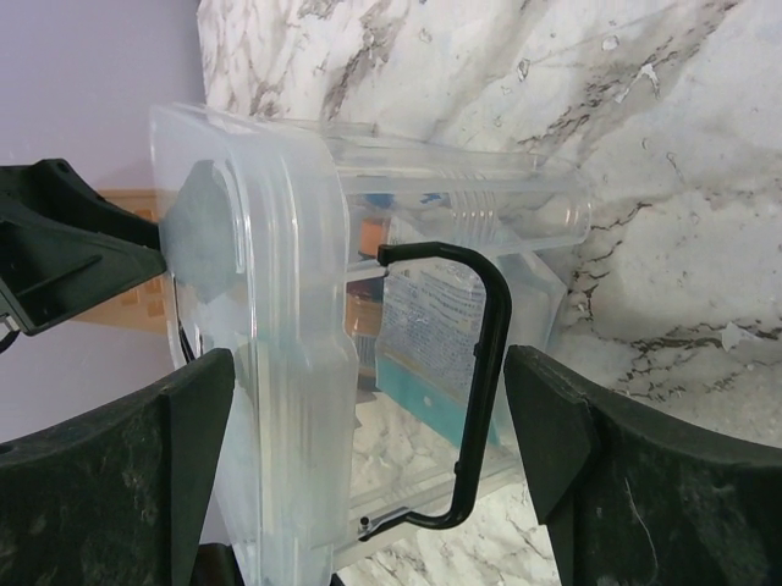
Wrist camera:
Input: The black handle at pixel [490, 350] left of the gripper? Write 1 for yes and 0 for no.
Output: 0
